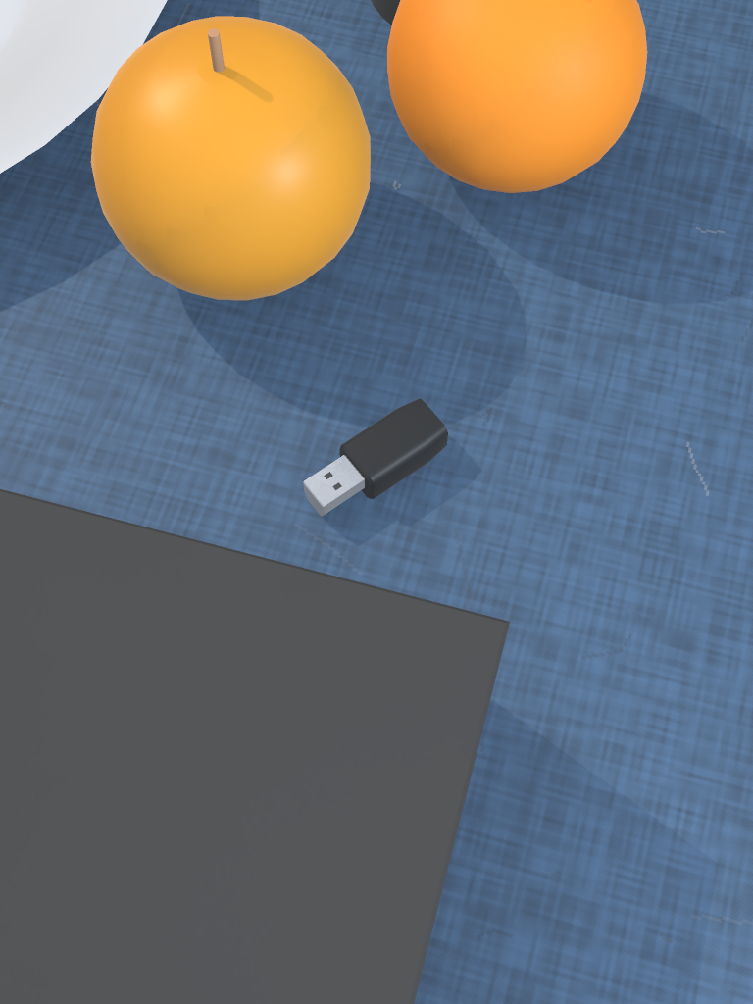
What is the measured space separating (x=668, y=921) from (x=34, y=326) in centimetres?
20.5

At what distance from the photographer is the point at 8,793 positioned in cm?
23.1

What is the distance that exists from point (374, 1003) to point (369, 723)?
1.87 inches

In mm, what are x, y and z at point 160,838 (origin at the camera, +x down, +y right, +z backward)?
(58, -38, -228)

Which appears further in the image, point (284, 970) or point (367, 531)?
point (367, 531)

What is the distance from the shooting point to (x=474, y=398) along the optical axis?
322 millimetres

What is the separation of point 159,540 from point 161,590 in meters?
0.01

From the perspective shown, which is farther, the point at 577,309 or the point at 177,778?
the point at 577,309

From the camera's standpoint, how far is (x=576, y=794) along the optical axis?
28.0 cm

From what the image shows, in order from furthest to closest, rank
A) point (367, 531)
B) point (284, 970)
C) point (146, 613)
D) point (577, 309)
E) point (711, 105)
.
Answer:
point (711, 105) → point (577, 309) → point (367, 531) → point (146, 613) → point (284, 970)

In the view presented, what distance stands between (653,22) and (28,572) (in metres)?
0.24

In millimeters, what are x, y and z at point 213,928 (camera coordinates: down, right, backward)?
(72, -28, -221)

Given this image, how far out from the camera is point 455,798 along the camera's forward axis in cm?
23.1

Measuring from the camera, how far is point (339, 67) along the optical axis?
36.9cm

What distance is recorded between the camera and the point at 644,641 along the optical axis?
295mm

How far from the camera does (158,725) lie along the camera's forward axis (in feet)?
0.78

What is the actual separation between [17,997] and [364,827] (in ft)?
0.21

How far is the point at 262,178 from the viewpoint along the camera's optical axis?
286 mm

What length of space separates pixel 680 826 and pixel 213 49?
0.19m

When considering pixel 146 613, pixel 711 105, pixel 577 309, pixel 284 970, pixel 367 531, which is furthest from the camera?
pixel 711 105

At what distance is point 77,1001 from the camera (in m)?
0.22

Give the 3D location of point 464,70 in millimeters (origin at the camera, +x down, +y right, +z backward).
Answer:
(-100, 20, -304)
